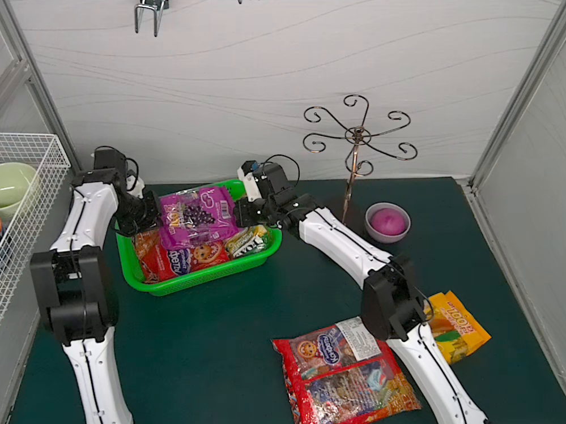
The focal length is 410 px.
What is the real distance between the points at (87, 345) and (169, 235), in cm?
41.2
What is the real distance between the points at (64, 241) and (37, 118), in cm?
59.7
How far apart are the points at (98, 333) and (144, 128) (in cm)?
68.4
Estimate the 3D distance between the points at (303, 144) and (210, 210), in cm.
29.1
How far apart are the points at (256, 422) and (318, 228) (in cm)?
40.0
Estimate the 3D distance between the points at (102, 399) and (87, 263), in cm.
21.7
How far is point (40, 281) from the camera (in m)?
0.565
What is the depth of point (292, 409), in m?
0.817
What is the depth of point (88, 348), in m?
0.596
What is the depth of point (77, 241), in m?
0.596
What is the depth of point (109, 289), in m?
0.610
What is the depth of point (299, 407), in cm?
80.9
